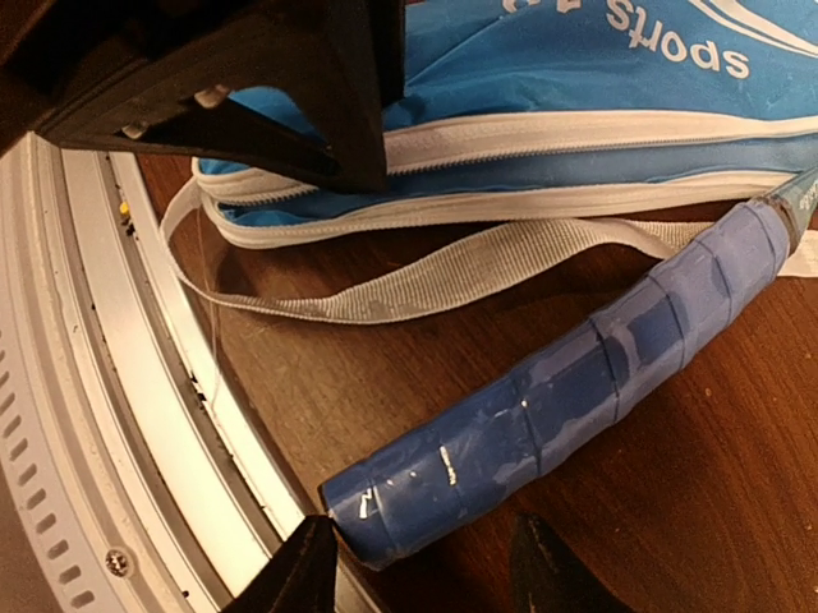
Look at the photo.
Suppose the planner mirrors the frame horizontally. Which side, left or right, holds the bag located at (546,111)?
left
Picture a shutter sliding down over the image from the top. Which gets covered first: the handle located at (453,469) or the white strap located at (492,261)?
the white strap
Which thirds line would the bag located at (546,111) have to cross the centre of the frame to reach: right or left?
left
